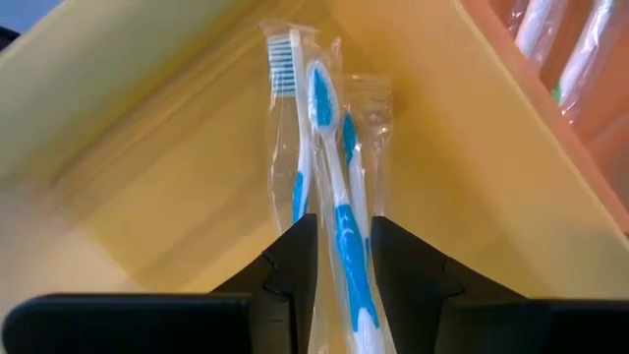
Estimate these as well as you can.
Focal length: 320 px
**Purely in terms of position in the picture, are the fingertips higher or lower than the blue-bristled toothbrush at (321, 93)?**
lower

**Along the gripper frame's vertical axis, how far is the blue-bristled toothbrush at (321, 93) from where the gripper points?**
up: 4.4 centimeters

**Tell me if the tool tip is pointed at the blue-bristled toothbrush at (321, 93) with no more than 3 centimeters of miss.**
no

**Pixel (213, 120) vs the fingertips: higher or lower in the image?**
higher

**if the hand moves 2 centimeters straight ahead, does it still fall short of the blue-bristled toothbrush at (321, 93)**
yes

